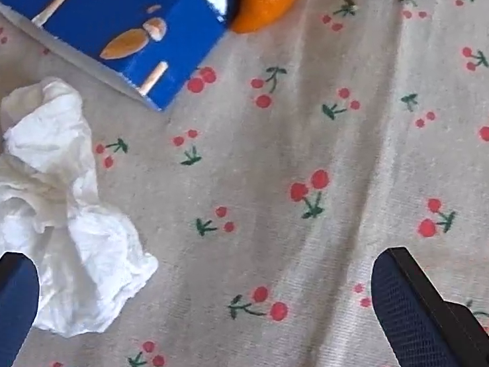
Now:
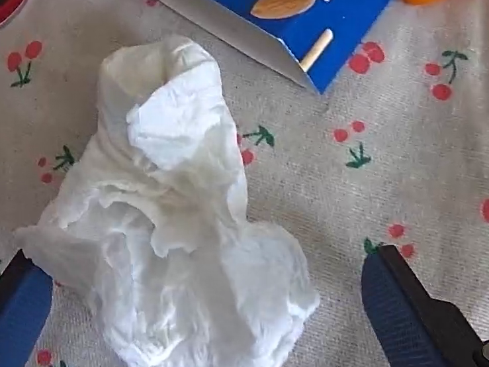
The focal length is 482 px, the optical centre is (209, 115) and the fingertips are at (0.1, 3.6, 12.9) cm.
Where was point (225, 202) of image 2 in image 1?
[72, 189]
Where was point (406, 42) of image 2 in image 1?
[236, 63]
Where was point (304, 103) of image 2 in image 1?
[151, 119]
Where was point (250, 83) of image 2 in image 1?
[112, 107]
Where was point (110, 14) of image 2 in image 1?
[18, 63]
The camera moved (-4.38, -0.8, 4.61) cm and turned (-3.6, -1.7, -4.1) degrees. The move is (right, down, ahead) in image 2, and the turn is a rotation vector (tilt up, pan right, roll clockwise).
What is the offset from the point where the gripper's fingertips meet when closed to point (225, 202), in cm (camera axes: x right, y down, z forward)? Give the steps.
Match in image 1: (72, 189)
Lens distortion: small
With the camera's turn undone = (72, 189) rotated by (3.6, 1.7, 4.1) degrees = (84, 149)
Shift in x = 84 − 225 = -141 px
Pixels from centre = 84 − 209 = -125 px
Depth = (focal length × move right − pixels from centre × move ahead) ÷ shift = (482 × (-4.38) − (-125) × 4.61) ÷ (-141) = (-2111.16 − (-576.25)) ÷ (-141) = -1534.91 ÷ (-141) = 10.9 cm
Right of the camera = (x − centre x) × depth ÷ focal length = (225 − 209) × 10.9 ÷ 482 = 0.4 cm
Down from the camera = (y − centre y) × depth ÷ focal length = (202 − 115) × 10.9 ÷ 482 = 2.0 cm
Offset = (right, down, depth) − fingertips = (0.4, 2.0, 10.9) − (0.1, 3.6, 12.9) = (0.3, -1.6, -2.0) cm
Would the fingertips close on that exact spot? no
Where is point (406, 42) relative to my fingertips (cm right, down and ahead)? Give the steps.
Match in image 1: (236, 63)
Lens distortion: too large to triangulate
Depth ≈ 13.9 cm
Right of the camera ≈ 6.1 cm
Down from the camera ≈ -2.3 cm
Offset = (right, down, depth) − fingertips = (6.1, -2.3, 13.9) − (0.1, 3.6, 12.9) = (6.0, -5.9, 1.0) cm
Would the fingertips close on that exact spot? no
